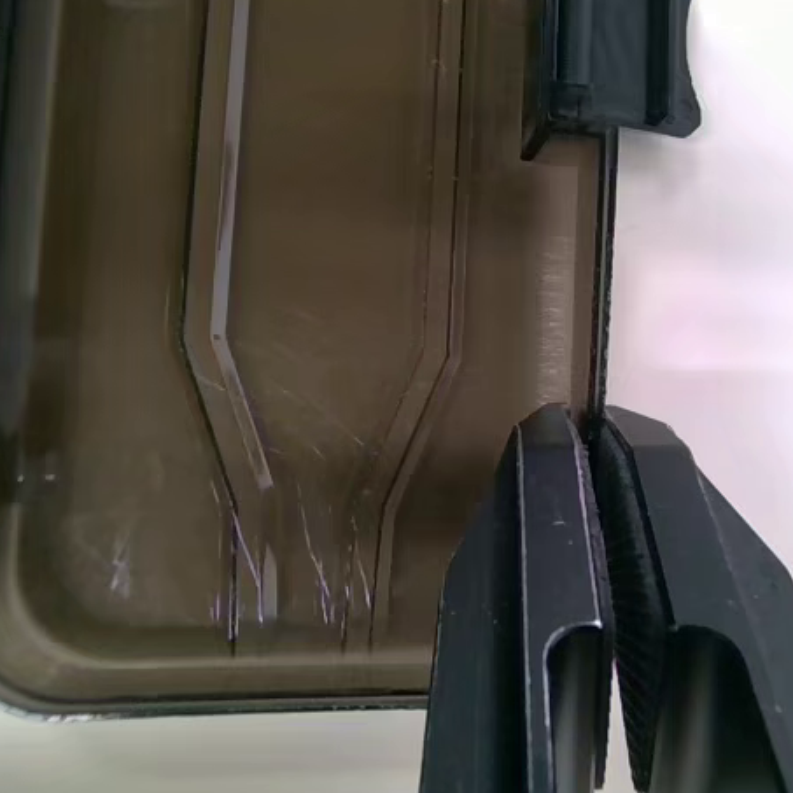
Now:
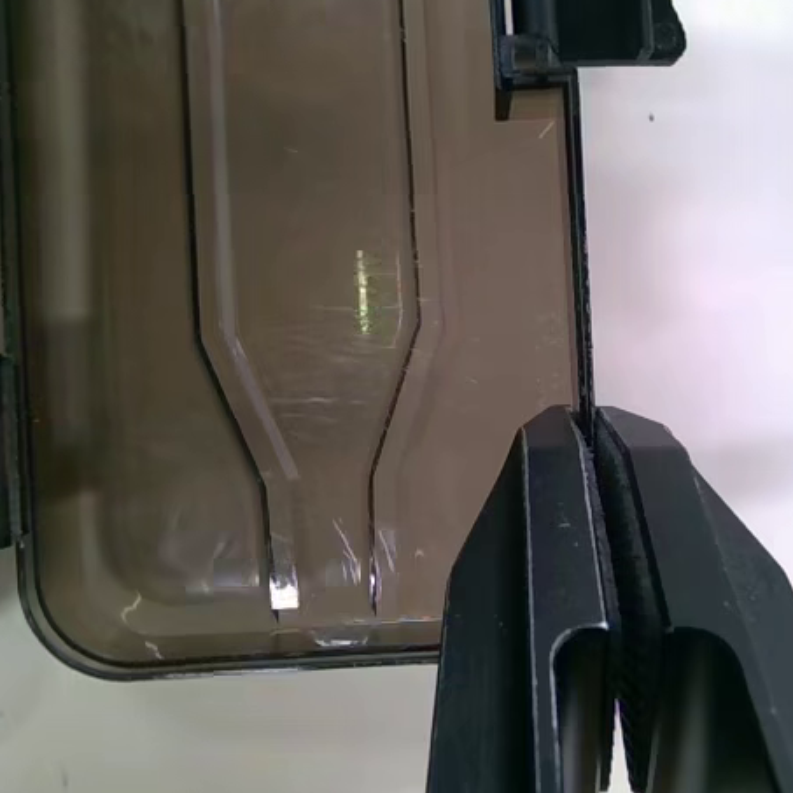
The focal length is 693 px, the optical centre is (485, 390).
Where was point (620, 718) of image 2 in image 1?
on the gripper
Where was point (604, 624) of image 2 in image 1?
on the gripper
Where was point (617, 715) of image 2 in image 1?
on the gripper
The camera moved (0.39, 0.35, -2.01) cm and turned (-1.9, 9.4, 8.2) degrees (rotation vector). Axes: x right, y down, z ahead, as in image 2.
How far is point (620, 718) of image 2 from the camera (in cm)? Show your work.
Same point in image 1: it moves with the camera, so can't triangulate
Estimated depth ~ 6.5 cm
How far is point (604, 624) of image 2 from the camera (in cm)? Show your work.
Same point in image 1: it moves with the camera, so can't triangulate
Estimated depth ~ 5.8 cm
